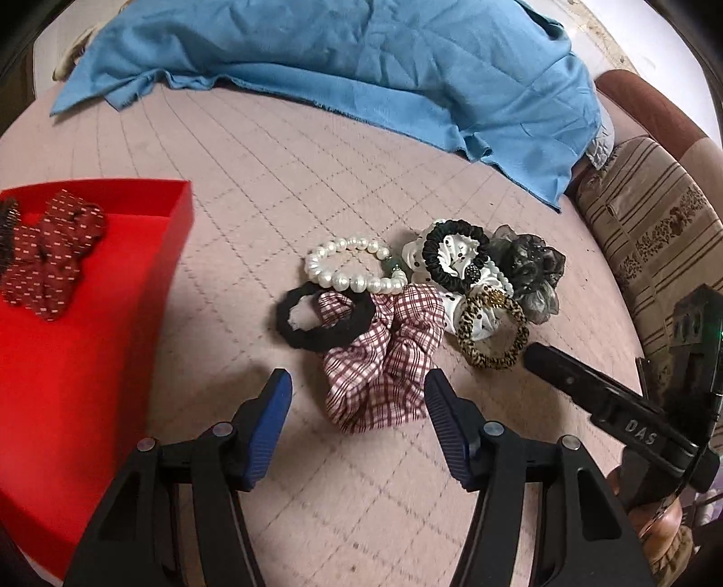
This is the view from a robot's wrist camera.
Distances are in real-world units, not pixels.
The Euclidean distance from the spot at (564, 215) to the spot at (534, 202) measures 121 millimeters.
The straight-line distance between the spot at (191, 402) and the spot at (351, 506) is 97 millimeters.
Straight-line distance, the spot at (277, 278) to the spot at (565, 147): 585 millimeters.
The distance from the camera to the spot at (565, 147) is 372 millimeters.
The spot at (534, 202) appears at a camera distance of 384 millimeters.
